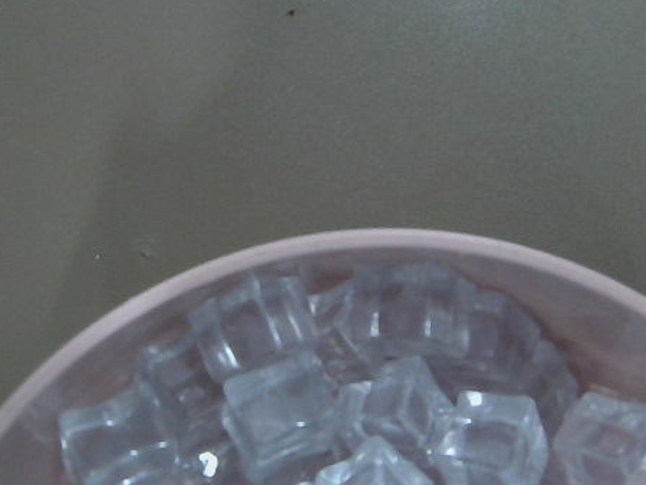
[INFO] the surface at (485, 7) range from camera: 228 mm
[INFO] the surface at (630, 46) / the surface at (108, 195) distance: 187 mm
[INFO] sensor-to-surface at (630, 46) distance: 233 mm
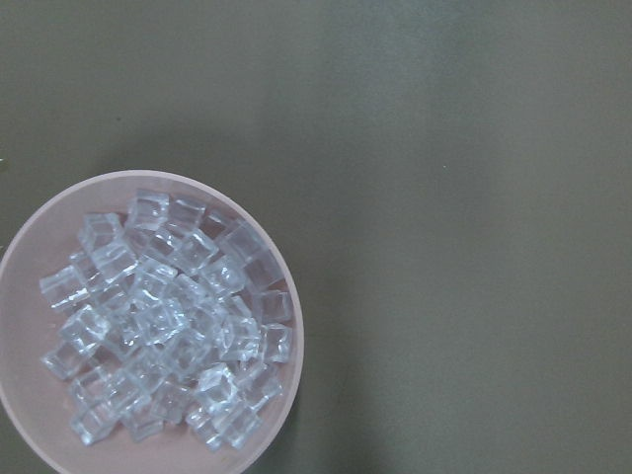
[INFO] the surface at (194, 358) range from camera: 310 mm
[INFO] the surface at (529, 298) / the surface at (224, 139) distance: 267 mm
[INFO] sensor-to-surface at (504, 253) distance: 346 mm
